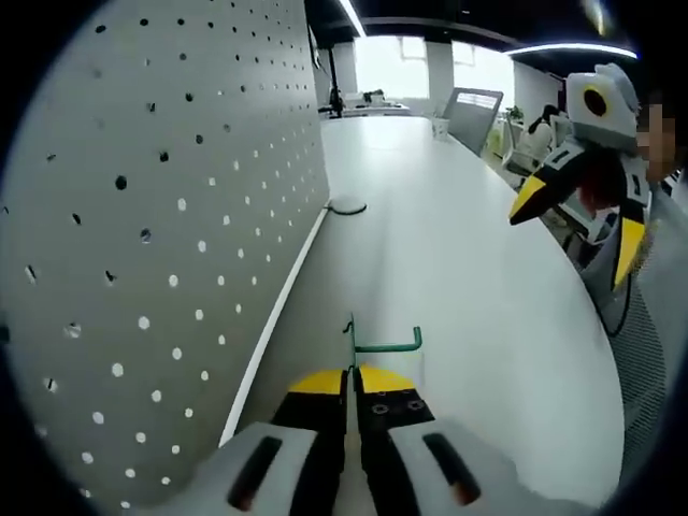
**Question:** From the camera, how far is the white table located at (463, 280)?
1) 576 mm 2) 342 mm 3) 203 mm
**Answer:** 3

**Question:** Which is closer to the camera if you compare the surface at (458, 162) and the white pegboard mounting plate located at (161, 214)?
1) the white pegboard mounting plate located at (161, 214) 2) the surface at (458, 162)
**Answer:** 1

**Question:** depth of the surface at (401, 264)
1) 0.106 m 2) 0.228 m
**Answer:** 2

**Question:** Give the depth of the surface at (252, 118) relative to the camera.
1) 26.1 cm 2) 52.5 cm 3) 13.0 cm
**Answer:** 3

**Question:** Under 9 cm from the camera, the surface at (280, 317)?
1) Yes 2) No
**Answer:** 2

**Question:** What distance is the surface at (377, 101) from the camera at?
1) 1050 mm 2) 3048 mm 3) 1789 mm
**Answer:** 2

